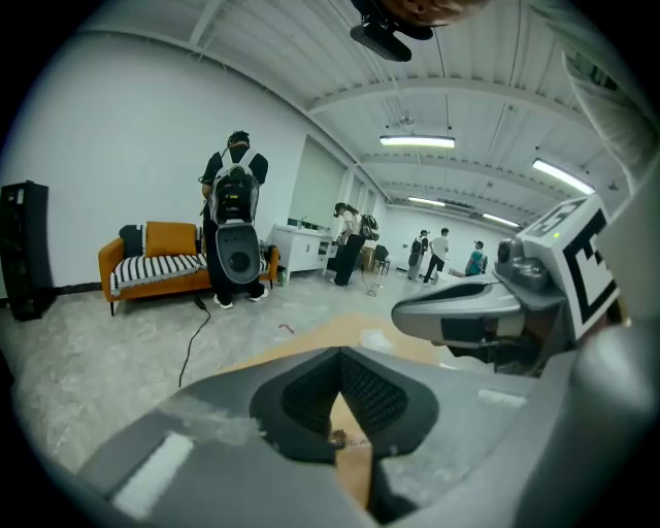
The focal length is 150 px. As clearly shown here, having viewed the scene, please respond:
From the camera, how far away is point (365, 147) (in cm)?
293.5

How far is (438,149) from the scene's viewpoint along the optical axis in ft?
7.109

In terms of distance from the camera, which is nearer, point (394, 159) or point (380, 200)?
point (394, 159)

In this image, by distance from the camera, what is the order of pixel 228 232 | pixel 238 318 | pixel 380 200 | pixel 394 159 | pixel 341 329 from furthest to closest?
pixel 380 200 → pixel 394 159 → pixel 238 318 → pixel 228 232 → pixel 341 329

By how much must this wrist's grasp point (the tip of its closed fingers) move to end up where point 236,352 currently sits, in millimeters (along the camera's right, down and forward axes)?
(-643, 479, 726)

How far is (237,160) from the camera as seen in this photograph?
886mm

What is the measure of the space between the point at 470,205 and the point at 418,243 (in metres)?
2.257

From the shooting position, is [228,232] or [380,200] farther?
[380,200]

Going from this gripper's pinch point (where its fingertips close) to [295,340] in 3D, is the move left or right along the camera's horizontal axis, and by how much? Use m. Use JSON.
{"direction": "left", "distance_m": 0.150}

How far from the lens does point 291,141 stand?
202.9cm

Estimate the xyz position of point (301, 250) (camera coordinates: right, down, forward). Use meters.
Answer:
(-0.518, -0.292, 2.331)

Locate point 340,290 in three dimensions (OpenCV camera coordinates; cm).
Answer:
(8.0, 33.1, 243.5)

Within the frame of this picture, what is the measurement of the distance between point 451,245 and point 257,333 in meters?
6.144

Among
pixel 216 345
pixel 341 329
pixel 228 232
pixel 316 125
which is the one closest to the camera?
pixel 341 329

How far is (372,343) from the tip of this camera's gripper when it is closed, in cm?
48.3

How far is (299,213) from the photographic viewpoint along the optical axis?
2866 mm

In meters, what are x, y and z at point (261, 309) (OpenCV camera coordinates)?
(-0.712, 0.390, 1.391)

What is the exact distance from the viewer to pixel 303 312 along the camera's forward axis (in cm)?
153.4

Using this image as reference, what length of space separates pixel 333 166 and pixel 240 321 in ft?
11.543

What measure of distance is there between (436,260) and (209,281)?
15.675 feet

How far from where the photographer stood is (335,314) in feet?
5.438

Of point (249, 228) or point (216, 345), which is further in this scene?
point (249, 228)

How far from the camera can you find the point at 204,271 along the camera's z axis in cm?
111.6

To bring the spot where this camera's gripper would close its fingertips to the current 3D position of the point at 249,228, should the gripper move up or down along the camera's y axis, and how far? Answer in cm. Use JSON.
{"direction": "up", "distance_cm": 36.1}

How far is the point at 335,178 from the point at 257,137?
2087 mm

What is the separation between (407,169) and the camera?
340.5 centimetres

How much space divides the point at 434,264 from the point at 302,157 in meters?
4.130
